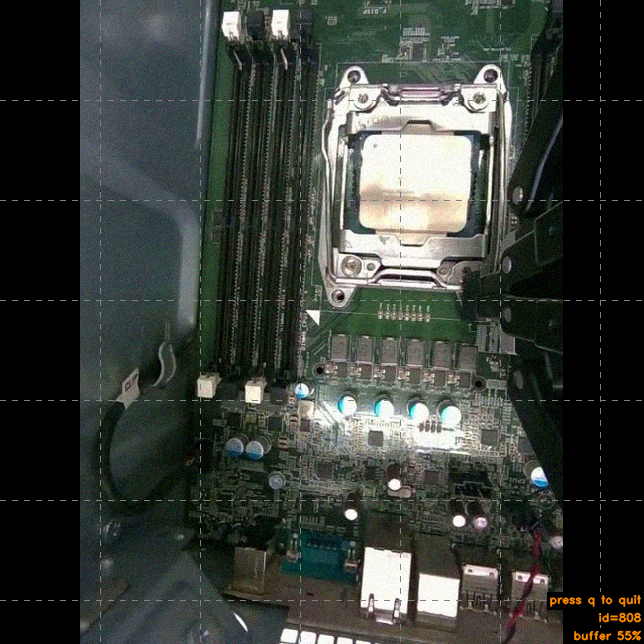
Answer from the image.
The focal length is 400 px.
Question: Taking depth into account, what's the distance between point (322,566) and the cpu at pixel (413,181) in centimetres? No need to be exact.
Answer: About 16 cm

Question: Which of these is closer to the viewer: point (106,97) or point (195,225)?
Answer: Point (106,97)

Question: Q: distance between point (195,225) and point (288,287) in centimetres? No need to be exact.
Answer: About 5 cm

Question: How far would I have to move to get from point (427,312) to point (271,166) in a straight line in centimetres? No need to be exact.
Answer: About 9 cm

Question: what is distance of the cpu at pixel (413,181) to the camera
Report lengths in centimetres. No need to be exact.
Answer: About 16 cm

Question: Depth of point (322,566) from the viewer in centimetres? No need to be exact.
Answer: About 16 cm

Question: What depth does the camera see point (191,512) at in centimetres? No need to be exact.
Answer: About 18 cm

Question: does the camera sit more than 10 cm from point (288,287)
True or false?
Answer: True

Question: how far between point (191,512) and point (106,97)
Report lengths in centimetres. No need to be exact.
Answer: About 17 cm

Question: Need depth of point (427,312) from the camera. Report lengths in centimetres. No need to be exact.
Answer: About 17 cm

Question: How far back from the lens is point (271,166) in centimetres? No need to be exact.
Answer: About 18 cm

